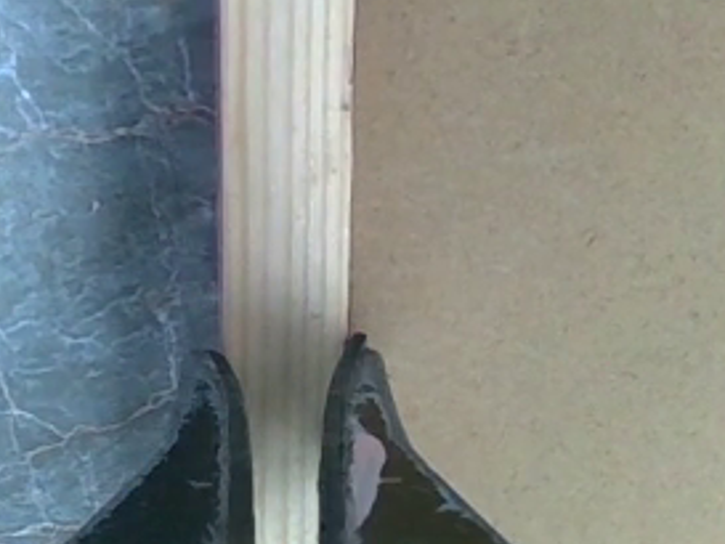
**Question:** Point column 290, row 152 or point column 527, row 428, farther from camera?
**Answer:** point column 527, row 428

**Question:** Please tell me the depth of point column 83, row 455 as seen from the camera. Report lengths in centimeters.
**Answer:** 16.3

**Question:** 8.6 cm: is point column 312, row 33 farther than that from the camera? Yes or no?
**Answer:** Yes.

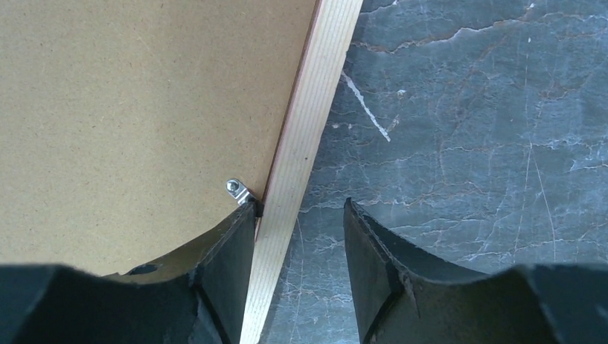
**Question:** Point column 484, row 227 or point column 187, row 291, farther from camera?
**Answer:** point column 484, row 227

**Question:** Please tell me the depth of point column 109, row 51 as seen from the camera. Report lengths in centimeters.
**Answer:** 13.9

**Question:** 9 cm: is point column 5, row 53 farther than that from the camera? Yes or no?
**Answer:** Yes.

